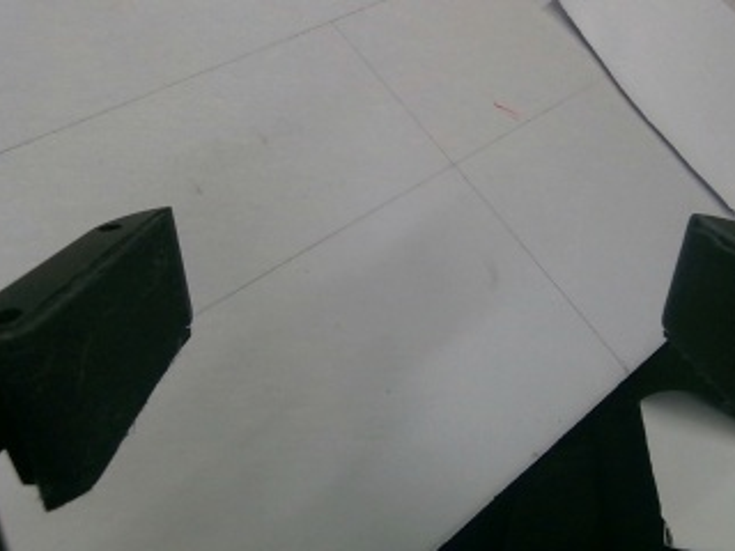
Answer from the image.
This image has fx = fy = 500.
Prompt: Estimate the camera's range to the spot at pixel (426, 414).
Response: 0.168 m

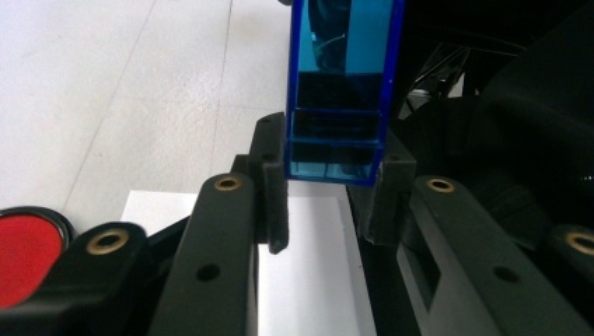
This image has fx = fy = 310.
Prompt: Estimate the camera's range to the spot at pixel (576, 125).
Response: 0.217 m

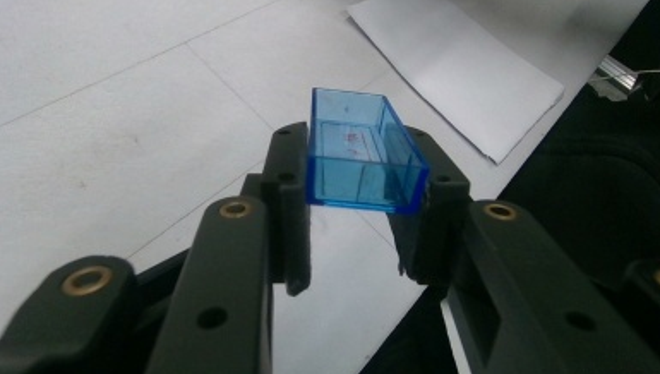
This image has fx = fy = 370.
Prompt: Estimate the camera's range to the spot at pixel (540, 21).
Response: 0.332 m

